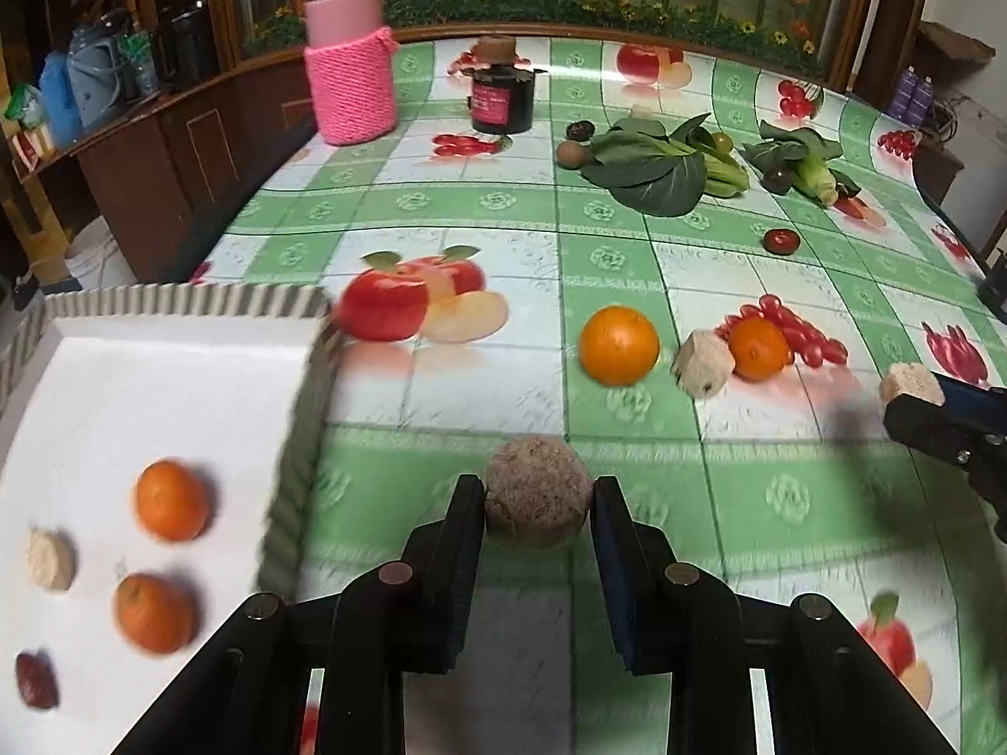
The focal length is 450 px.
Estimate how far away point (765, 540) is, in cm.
15.6
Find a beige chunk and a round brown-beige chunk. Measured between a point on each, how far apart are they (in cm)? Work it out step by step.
Beige chunk: pixel (703, 364), depth ≈ 18.5 cm
Round brown-beige chunk: pixel (538, 502), depth ≈ 10.9 cm
Offset across the image ≈ 8.1 cm
Depth offset = 18.5 - 10.9 = 7.6 cm
Distance = √(offset across the image² + depth offset²) = √(8.1² + 7.6²) = 11.1 cm
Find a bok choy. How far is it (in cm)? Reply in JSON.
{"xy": [819, 182], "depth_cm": 32.2}
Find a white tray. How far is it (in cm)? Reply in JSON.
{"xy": [176, 404], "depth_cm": 16.5}
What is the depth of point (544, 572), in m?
0.147
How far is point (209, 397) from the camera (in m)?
0.170
